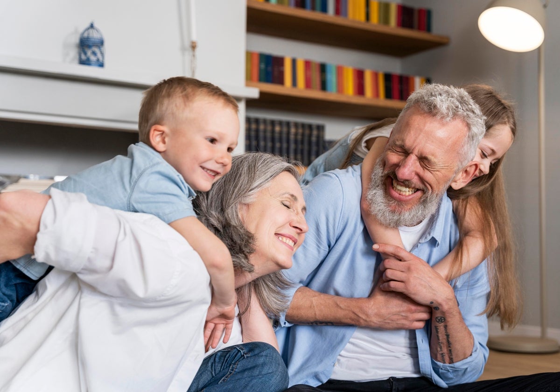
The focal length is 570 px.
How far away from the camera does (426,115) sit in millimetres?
1499

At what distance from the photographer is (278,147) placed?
377cm

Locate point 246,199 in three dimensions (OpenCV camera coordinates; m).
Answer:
(-0.07, 0.01, 1.21)

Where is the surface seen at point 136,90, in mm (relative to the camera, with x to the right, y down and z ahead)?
(-695, -510, 2760)

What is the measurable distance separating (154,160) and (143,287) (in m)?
0.31

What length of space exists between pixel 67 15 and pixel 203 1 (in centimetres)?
71

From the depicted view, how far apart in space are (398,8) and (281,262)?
3.53m

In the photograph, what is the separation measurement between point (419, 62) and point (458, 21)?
1.50ft

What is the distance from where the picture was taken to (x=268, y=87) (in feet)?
11.9

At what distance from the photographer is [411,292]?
4.56ft

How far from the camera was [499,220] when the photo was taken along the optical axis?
1.69 meters

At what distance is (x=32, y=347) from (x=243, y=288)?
531mm

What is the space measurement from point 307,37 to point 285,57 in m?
0.41

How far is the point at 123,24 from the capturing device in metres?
2.87

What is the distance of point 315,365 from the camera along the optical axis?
4.81 ft

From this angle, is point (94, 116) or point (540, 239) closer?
point (94, 116)

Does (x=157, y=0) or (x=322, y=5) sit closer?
(x=157, y=0)

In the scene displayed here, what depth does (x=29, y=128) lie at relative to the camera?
10.2ft

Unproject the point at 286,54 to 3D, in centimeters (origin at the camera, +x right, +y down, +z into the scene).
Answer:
(5, -104, 418)

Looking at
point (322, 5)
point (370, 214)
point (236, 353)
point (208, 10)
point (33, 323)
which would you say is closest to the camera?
point (33, 323)

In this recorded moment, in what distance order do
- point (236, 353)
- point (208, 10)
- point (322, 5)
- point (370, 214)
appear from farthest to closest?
point (322, 5) → point (208, 10) → point (370, 214) → point (236, 353)

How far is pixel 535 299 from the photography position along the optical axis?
12.1ft
